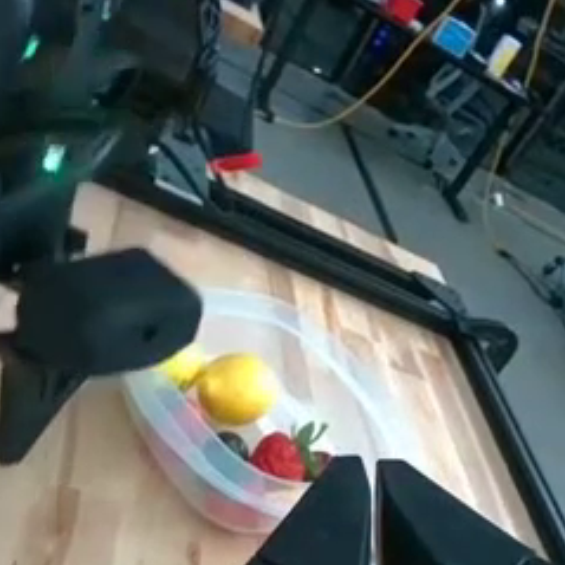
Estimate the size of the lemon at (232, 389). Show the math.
Actual size ≈ 4.9 cm
Endpoints: (200, 395), (277, 382)
Apparent size = √((277 − 200)² + (395 − 382)²) = 78 px
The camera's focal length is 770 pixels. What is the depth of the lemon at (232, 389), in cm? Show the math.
Distance from the camera = focal length × actual size ÷ apparent size = 770 × 4.9 ÷ 78 = 48.4 cm
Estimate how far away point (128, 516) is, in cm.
38.2
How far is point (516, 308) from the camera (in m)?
3.911
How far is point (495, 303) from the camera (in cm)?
380.0
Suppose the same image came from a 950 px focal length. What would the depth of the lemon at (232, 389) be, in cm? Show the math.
Distance from the camera = focal length × actual size ÷ apparent size = 950 × 4.9 ÷ 78 = 59.7 cm
